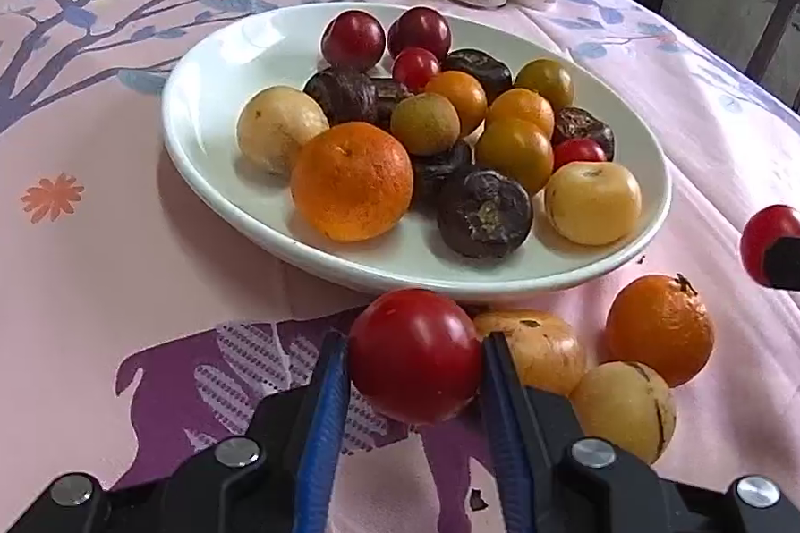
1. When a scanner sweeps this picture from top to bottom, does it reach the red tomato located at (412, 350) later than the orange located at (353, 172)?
yes
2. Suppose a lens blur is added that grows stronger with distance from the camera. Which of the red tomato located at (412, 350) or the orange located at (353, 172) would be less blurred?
the red tomato
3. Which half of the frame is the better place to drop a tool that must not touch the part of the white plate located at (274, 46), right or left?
right
